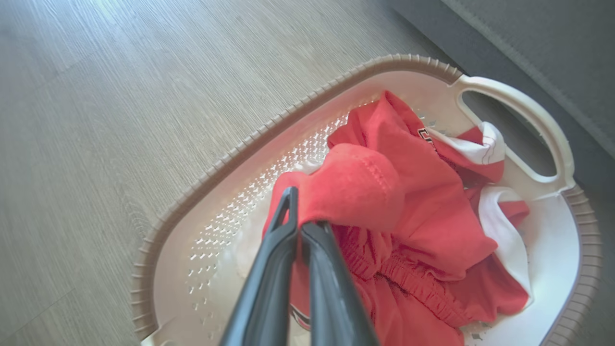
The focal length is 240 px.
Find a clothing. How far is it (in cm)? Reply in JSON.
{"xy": [434, 282], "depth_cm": 20.6}
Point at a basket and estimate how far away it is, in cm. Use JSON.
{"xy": [180, 314], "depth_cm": 16.9}
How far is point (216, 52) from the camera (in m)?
0.376
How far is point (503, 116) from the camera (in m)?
0.338
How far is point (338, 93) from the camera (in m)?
0.192
